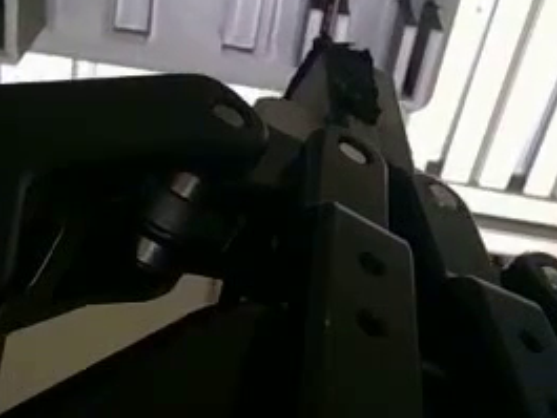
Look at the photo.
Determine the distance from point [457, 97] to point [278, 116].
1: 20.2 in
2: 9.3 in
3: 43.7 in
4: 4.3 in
2
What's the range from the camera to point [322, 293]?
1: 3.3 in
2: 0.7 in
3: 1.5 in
1
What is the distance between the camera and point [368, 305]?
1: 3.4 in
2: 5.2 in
1
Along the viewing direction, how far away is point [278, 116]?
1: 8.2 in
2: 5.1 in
2
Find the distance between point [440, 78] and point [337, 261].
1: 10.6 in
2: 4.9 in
1
